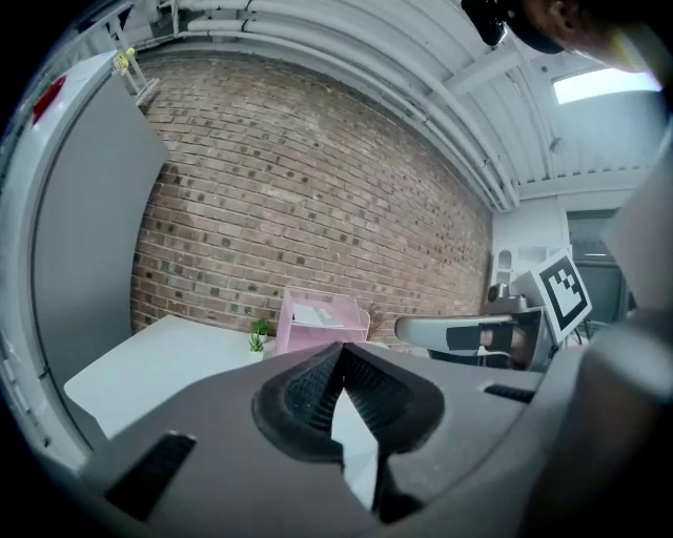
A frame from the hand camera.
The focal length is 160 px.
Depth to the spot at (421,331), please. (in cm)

That's 12cm.

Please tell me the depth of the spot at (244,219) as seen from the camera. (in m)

Close to 0.64m.

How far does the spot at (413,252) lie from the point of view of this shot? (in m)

1.05m from the camera.

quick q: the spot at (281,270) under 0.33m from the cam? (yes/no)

no

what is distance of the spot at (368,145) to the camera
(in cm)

87cm from the camera.

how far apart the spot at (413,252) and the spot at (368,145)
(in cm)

roughly 79cm

